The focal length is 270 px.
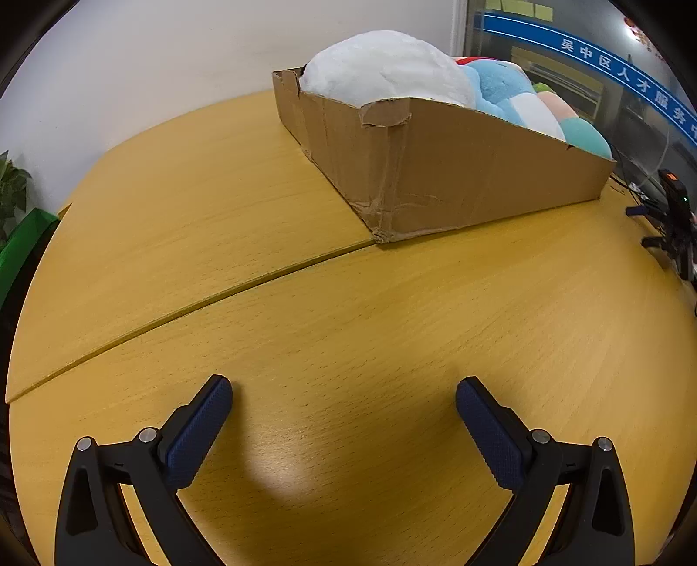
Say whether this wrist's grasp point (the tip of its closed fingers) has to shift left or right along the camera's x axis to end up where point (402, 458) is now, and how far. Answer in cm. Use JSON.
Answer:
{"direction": "right", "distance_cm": 2.5}

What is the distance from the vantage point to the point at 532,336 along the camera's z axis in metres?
0.13

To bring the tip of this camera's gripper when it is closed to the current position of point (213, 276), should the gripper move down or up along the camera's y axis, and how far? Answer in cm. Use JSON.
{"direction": "up", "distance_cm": 4.9}

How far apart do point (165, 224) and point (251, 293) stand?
0.364ft

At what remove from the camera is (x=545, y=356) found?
0.410ft

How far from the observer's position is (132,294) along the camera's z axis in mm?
135

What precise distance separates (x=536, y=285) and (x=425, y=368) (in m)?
0.11

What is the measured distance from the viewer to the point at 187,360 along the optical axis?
0.399 feet

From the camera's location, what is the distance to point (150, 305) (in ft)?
0.43

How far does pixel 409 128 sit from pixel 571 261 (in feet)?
0.62

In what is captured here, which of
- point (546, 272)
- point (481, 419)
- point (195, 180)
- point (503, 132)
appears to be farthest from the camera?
point (195, 180)

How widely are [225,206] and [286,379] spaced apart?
0.14 m

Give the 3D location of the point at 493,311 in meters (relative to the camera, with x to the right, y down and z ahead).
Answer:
(0.088, 0.007, 0.143)

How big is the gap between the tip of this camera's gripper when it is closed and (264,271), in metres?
0.07

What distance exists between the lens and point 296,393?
0.12 m

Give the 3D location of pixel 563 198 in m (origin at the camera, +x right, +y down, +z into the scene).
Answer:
(0.222, -0.104, 0.190)

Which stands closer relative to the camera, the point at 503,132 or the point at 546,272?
the point at 503,132

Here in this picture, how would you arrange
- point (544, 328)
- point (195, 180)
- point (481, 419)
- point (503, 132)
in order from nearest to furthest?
point (481, 419) → point (503, 132) → point (544, 328) → point (195, 180)

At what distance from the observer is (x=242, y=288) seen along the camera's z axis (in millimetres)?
144

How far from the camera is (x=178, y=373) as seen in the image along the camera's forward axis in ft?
0.38

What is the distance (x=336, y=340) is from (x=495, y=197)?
14.6cm

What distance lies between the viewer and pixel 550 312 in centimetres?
14.2

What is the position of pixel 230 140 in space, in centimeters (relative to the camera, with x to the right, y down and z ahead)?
(-14.4, -20.1, 27.2)

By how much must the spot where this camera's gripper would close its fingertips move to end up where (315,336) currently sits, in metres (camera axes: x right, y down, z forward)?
(-0.015, -0.017, 0.003)

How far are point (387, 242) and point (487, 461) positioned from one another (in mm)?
137

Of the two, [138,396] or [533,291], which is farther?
[533,291]
